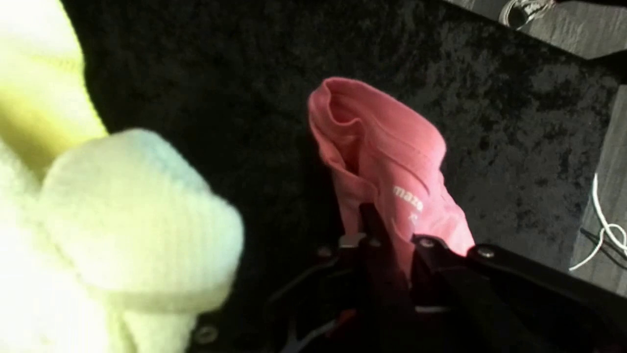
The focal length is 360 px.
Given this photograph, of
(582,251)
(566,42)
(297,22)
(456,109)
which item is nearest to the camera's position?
(297,22)

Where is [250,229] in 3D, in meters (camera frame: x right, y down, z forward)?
(-0.037, 0.029, 0.204)

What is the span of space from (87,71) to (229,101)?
67 millimetres

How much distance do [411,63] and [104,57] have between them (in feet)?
0.554

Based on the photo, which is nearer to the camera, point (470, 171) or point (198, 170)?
point (198, 170)

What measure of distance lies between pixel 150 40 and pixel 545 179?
0.270 metres

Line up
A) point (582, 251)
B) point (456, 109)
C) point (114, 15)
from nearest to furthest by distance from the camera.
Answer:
point (114, 15) < point (456, 109) < point (582, 251)

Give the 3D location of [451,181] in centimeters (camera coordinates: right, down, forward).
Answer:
(9.0, 0.2, 23.8)

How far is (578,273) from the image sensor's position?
156.1cm

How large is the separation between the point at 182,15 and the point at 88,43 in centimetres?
4.6

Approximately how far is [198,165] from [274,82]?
2.42 inches

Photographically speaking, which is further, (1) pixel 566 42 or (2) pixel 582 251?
(2) pixel 582 251

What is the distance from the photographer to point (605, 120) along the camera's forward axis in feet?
0.880

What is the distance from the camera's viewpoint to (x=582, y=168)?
0.877ft

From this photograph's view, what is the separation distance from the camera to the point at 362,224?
0.147 metres

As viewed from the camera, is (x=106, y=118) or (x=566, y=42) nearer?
(x=106, y=118)

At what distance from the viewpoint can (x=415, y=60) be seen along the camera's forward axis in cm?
22.1

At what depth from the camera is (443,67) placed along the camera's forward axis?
22.7cm

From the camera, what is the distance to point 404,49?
0.717 feet

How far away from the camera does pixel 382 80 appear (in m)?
0.217

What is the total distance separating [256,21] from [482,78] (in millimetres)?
148

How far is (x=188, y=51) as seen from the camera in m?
0.186

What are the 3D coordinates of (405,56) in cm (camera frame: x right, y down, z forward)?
(5.5, -7.4, 21.9)
